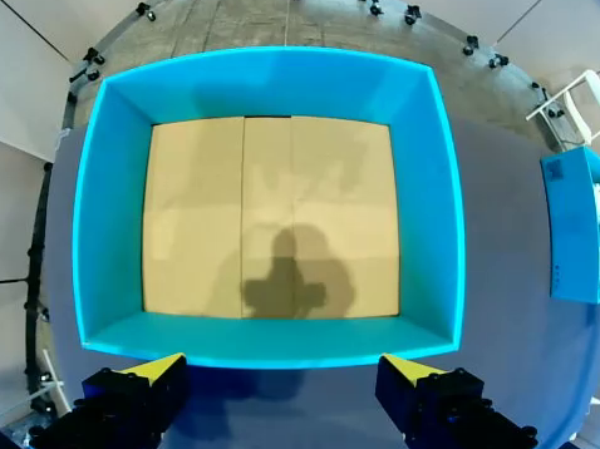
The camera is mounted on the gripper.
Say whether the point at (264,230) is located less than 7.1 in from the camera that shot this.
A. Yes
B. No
B
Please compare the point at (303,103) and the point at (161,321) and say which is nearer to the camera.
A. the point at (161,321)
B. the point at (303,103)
A
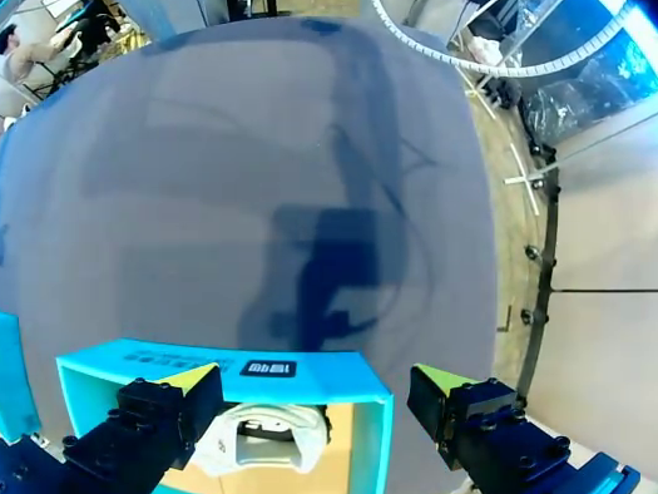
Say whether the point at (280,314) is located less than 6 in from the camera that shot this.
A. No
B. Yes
A
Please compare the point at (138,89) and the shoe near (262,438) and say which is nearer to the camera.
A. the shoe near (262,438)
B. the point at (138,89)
A
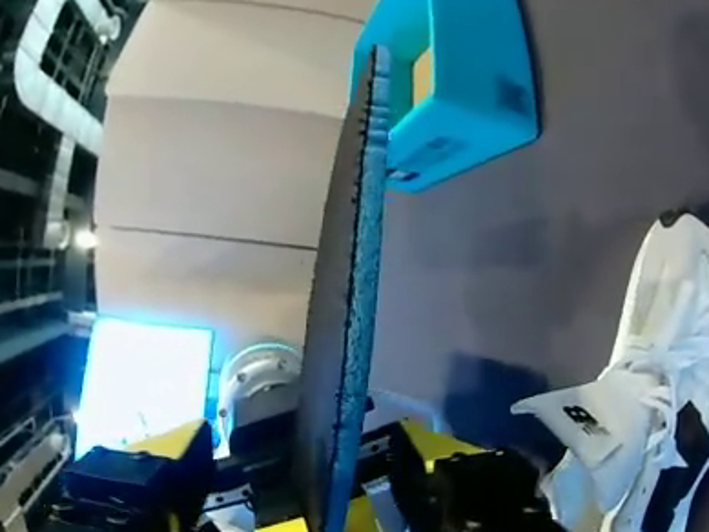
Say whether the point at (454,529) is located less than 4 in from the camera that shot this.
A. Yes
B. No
A
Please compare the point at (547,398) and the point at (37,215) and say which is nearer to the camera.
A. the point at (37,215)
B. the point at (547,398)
B
